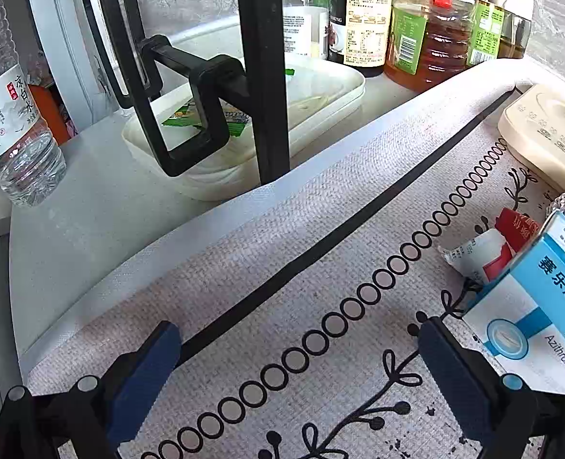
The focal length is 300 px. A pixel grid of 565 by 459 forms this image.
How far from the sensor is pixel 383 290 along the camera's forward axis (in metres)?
0.125

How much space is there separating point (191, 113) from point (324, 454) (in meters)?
0.196

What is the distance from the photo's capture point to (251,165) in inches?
5.92

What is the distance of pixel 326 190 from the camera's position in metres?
0.147

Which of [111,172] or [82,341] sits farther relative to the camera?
[111,172]

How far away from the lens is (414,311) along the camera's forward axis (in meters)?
0.117

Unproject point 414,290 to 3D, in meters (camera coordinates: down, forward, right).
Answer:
(0.028, 0.123, 0.060)

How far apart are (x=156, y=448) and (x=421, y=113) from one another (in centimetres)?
22.7

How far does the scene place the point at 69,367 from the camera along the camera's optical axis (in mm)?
102

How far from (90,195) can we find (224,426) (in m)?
0.173

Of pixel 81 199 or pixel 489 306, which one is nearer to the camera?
pixel 489 306

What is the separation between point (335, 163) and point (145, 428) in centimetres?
14.3

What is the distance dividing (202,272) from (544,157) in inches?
9.29

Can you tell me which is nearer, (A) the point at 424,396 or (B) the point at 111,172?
(A) the point at 424,396

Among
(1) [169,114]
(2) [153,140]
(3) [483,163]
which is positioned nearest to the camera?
(2) [153,140]

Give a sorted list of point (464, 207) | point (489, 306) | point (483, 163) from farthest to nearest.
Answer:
point (483, 163) → point (464, 207) → point (489, 306)

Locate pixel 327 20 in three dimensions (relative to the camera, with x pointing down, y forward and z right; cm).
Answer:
(-20.7, 23.8, 4.1)

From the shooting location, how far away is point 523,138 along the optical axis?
0.513 feet

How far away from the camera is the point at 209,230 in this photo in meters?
0.116

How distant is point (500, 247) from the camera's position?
0.377ft

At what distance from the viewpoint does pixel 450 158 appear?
0.180m

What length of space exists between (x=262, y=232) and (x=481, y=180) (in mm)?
150

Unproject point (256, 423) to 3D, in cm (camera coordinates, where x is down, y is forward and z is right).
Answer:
(7.3, 9.4, -1.1)
